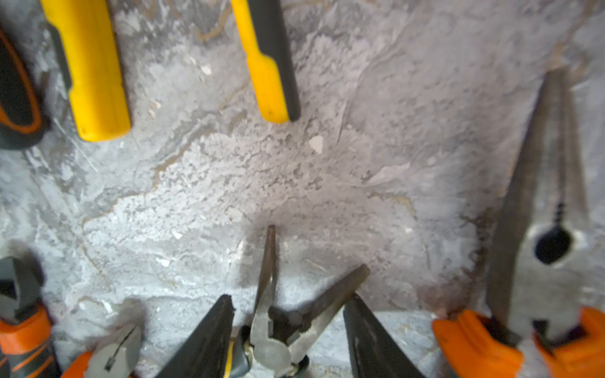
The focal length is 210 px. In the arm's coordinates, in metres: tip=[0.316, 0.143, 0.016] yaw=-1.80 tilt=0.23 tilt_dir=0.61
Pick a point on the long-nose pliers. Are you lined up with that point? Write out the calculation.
Long-nose pliers: at (272, 346)
Where the gripper would land: (294, 295)
Error right in the picture ≈ -0.008 m
Error up in the picture ≈ -0.018 m
Picture right, in the arm's axes = (cos(yaw), sin(yaw)) = (cos(-1.80), sin(-1.80)) = (-0.227, -0.974)
Picture up, in the arm's axes = (-sin(yaw), cos(yaw)) = (0.974, -0.227)
Move = error right × picture right + error up × picture up = -0.008 × (-0.227, -0.974) + (-0.018) × (0.974, -0.227) = (-0.016, 0.012) m
Goal = tip + move = (0.316, 0.143) + (-0.016, 0.012) = (0.300, 0.155) m
Distance to move = √((-0.016)² + 0.012²) = 0.02000 m
Lined up (within 0.02 m)? 0.02000 ≥ 0.02, so no
